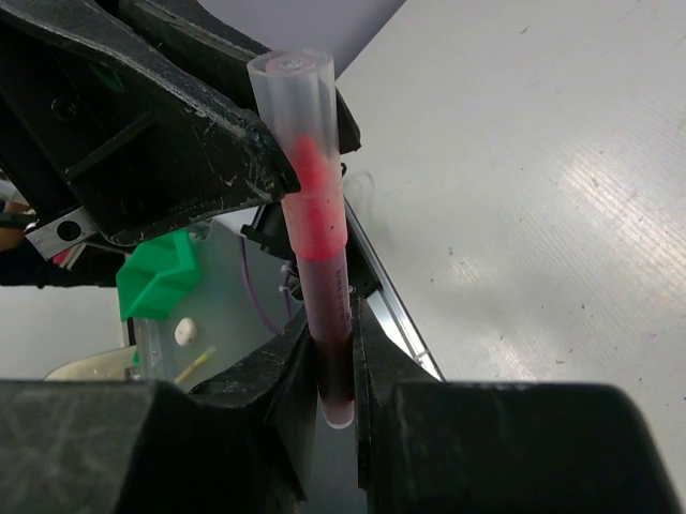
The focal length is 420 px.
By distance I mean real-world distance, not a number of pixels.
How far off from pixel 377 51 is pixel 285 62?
0.660 meters

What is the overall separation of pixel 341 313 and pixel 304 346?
0.012 m

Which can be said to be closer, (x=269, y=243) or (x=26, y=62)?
(x=26, y=62)

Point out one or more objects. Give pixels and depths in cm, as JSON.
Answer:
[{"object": "translucent pen cap", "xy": [300, 118], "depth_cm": 6.9}, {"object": "red pen", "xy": [330, 288], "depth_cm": 9.7}]

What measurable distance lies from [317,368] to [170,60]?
8.3cm

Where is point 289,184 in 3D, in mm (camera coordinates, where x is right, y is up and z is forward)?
(-11, 12, 73)

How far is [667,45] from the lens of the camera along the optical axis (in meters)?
0.398

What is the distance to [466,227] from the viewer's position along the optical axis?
484 millimetres

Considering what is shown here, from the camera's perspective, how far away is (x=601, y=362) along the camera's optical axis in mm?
367

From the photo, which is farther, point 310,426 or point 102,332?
point 102,332

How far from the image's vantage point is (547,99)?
0.461m

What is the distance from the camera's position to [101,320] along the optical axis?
2.046 metres

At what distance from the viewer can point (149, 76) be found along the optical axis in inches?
3.06

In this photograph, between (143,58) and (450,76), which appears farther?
(450,76)

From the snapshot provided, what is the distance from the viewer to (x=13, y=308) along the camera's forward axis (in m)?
1.759

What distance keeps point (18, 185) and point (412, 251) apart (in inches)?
17.16

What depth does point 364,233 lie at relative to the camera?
0.582 meters

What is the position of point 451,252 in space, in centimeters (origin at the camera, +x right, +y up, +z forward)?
(11.6, 0.3, 48.9)
